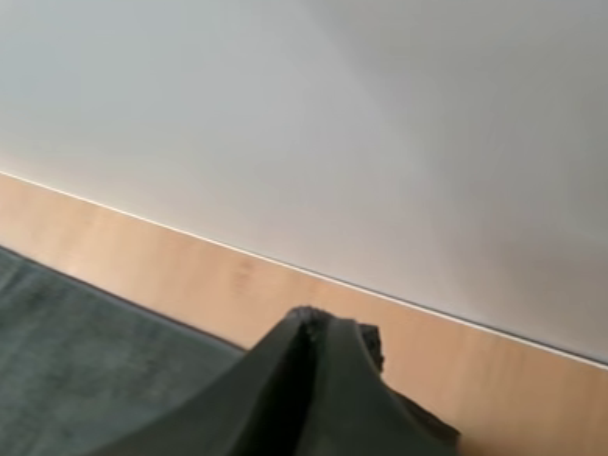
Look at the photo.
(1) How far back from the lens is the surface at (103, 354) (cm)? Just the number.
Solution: 36.6
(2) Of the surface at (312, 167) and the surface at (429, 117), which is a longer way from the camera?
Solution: surface at (312, 167)
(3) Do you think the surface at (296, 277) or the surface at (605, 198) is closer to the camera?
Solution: surface at (605, 198)
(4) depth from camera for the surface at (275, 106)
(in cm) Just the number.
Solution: 29.1
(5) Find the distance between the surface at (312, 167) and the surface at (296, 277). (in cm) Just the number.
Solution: 6.4
